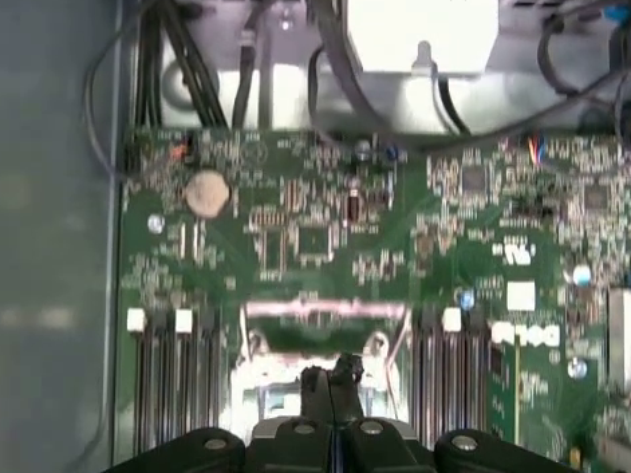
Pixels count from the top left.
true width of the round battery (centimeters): 2.1
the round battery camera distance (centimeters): 24.0
